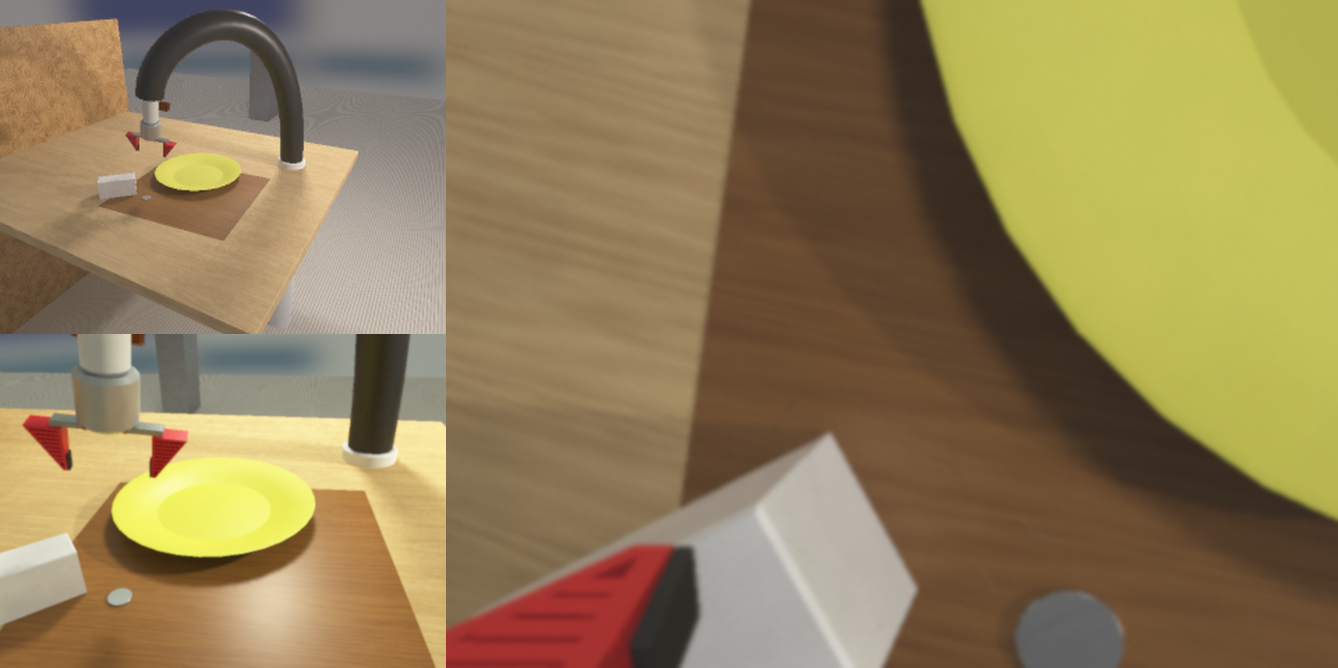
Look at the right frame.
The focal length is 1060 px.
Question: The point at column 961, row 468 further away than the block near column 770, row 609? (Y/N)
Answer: Y

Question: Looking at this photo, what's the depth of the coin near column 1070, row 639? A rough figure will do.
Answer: approximately 23 cm

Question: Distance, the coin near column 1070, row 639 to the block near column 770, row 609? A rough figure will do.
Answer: approximately 8 cm

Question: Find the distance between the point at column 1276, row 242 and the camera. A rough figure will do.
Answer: approximately 20 cm

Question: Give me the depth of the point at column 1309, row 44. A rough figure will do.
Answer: approximately 20 cm

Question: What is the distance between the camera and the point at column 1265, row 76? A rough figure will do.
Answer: approximately 20 cm

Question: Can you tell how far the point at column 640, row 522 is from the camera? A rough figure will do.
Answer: approximately 25 cm

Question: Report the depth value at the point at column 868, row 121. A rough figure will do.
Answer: approximately 23 cm

